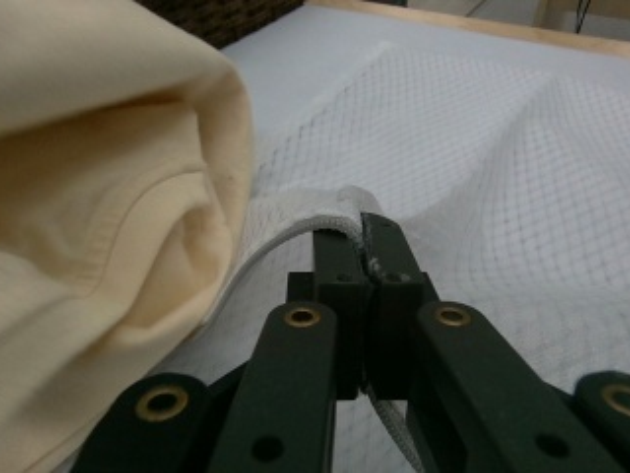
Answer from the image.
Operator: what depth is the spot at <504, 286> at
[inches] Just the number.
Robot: 7
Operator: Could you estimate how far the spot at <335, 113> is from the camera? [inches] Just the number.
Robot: 11
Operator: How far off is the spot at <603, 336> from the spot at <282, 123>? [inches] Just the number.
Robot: 8
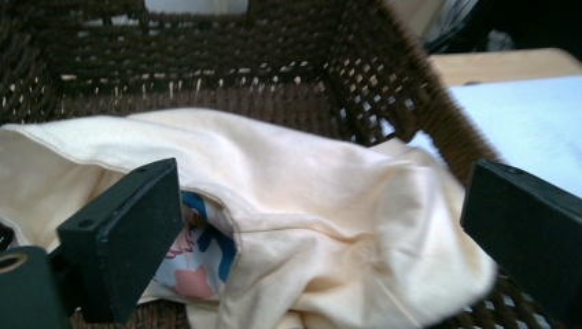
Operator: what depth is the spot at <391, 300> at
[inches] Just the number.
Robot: 5
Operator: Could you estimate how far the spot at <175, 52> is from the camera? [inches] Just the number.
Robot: 11
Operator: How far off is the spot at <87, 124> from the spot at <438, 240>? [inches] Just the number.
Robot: 8
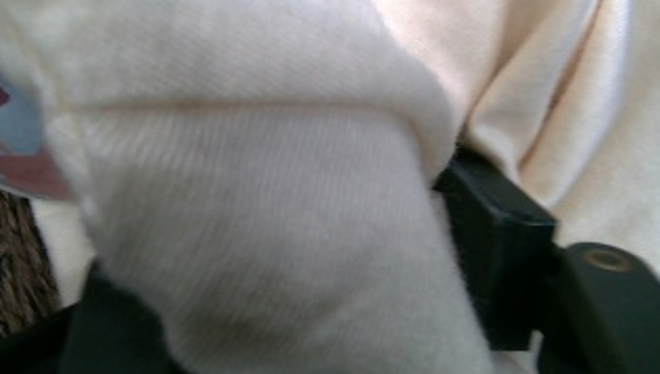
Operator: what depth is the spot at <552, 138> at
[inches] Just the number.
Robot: 4
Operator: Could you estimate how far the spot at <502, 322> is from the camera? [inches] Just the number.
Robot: 3
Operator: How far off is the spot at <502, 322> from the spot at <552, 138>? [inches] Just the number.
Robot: 2
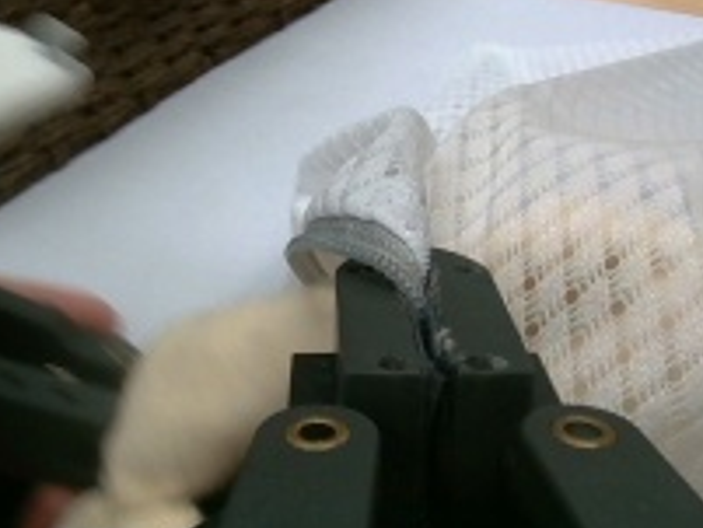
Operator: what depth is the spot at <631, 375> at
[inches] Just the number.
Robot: 5
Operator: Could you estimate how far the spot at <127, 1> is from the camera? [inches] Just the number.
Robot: 13
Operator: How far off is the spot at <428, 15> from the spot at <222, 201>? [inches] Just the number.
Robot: 7
